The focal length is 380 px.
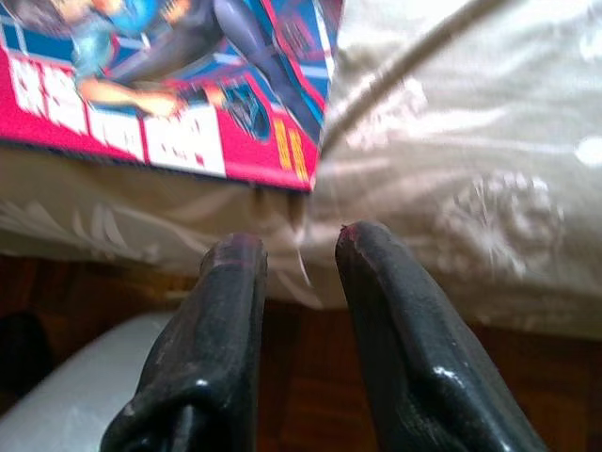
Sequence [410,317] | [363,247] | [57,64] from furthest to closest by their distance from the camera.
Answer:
[57,64]
[363,247]
[410,317]

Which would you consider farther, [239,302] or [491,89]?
[491,89]

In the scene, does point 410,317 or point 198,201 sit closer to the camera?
point 410,317

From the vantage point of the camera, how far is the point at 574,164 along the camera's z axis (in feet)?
0.755

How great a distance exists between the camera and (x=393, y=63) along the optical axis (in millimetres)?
227

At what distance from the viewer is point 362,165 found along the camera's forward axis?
23.3 centimetres

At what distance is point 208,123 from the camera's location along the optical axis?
20.9cm

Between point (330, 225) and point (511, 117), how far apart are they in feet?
0.424

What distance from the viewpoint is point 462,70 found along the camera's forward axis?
0.751 ft

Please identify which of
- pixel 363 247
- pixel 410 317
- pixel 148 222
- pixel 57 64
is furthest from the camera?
pixel 148 222

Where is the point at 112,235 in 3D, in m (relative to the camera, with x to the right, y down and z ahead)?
(-0.139, 0.011, 0.276)

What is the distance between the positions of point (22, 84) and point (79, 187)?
68 mm

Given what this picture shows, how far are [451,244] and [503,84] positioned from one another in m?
0.104

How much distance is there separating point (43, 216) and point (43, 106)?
10.4 centimetres

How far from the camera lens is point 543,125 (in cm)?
22.9

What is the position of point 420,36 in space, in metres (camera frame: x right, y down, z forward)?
(0.074, -0.113, 0.229)

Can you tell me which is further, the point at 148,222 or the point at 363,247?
the point at 148,222

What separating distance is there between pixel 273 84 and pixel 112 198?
0.134 metres

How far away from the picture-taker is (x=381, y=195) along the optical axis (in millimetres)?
240

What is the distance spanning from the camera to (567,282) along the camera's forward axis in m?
0.254

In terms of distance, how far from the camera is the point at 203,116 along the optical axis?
0.685 ft

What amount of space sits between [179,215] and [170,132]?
0.209 feet

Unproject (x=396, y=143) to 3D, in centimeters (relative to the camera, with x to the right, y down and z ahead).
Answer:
(5.9, -4.7, 22.8)
